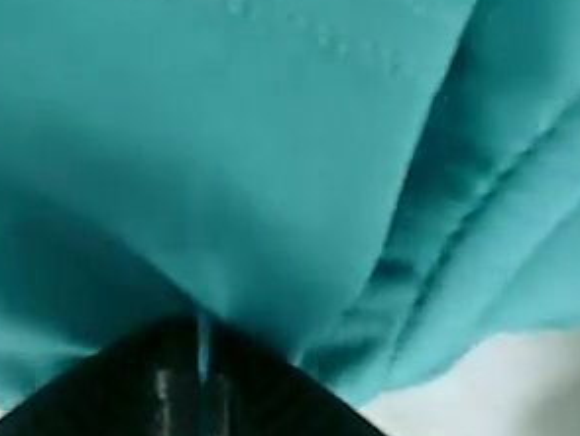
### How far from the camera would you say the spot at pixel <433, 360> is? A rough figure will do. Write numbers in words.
Thirteen centimetres

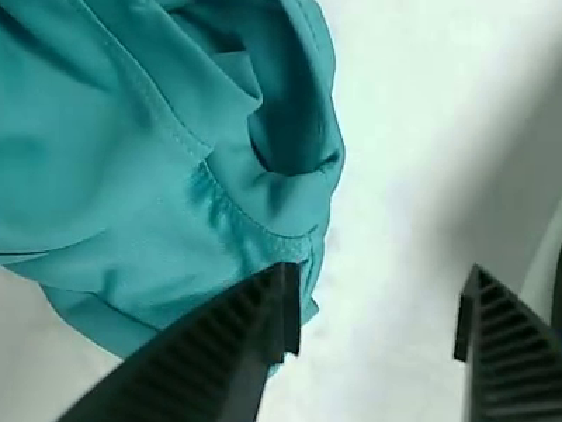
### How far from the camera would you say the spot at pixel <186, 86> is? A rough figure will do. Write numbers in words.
Twenty centimetres

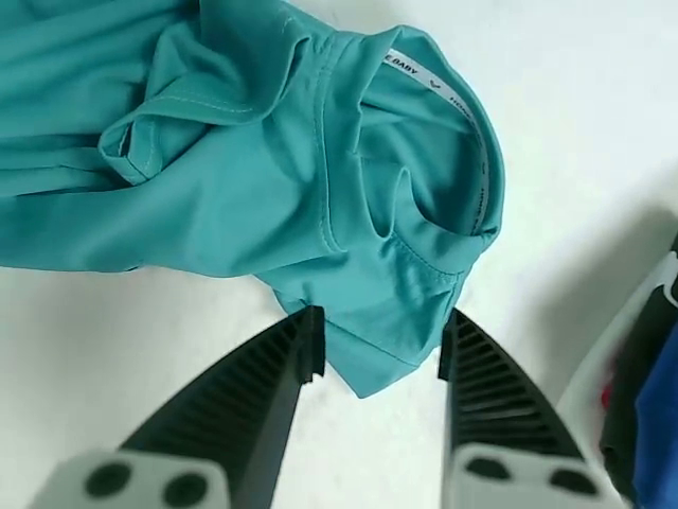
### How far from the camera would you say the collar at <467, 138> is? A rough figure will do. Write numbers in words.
Twenty-four centimetres

